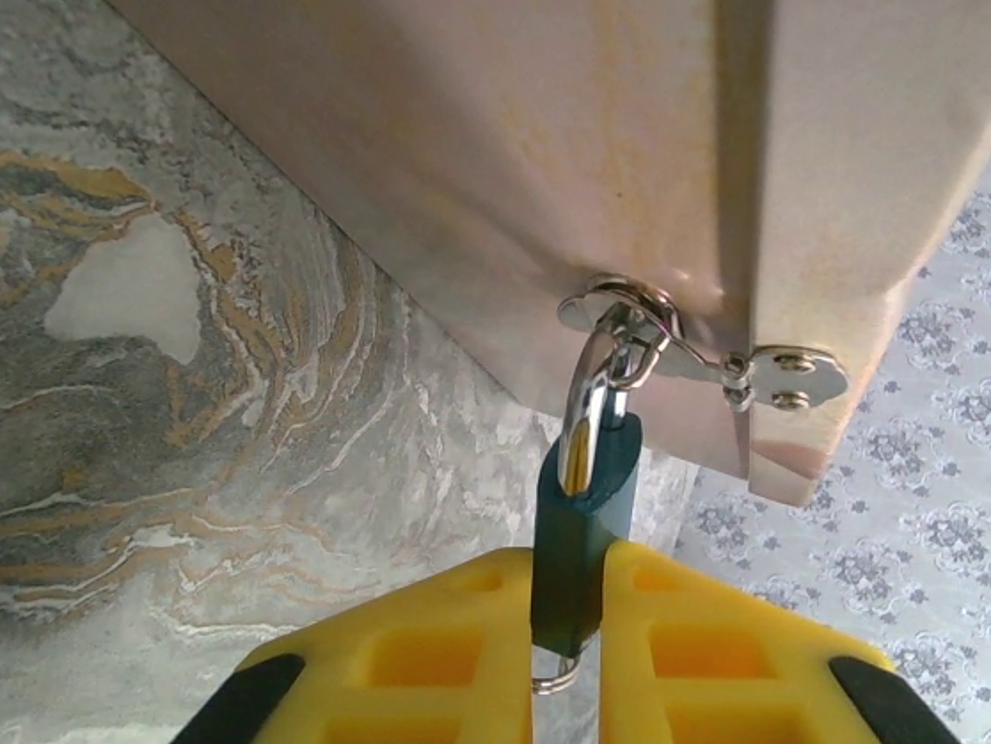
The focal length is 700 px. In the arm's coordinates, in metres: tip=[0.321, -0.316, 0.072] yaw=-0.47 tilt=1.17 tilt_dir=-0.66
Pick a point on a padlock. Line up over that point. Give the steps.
Padlock: pixel (578, 524)
Going straight down, the gripper lands at: (245, 462)
Error right in the picture ≈ -0.002 m
Error up in the picture ≈ 0.017 m (measured in the arm's xy plane; from this camera angle, the point appears below the landing spot)
Picture right, in the arm's axes = (cos(yaw), sin(yaw)) = (cos(-0.47), sin(-0.47)) = (0.892, -0.453)
Picture up, in the arm's axes = (-sin(yaw), cos(yaw)) = (0.453, 0.892)
Move = error right × picture right + error up × picture up = -0.002 × (0.892, -0.453) + 0.017 × (0.453, 0.892) = (0.006, 0.016) m
Goal = tip + move = (0.321, -0.316) + (0.006, 0.016) = (0.327, -0.300) m
Length of the move = √(0.006² + 0.016²) = 0.017 m
Lined up before moving (within 0.02 m)? 0.017 < 0.02, so yes
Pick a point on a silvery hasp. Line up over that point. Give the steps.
Silvery hasp: pixel (759, 372)
Going straight down, the gripper lands at: (245, 462)
Error right in the picture ≈ 0.021 m
Error up in the picture ≈ 0.027 m
Picture right, in the arm's axes = (cos(yaw), sin(yaw)) = (cos(-0.47), sin(-0.47)) = (0.892, -0.453)
Picture up, in the arm's axes = (-sin(yaw), cos(yaw)) = (0.453, 0.892)
Move = error right × picture right + error up × picture up = 0.021 × (0.892, -0.453) + 0.027 × (0.453, 0.892) = (0.031, 0.015) m
Goal = tip + move = (0.321, -0.316) + (0.031, 0.015) = (0.352, -0.301) m
Length of the move = √(0.031² + 0.015²) = 0.034 m
Lined up before moving (within 0.02 m)? 0.034 ≥ 0.02, so no
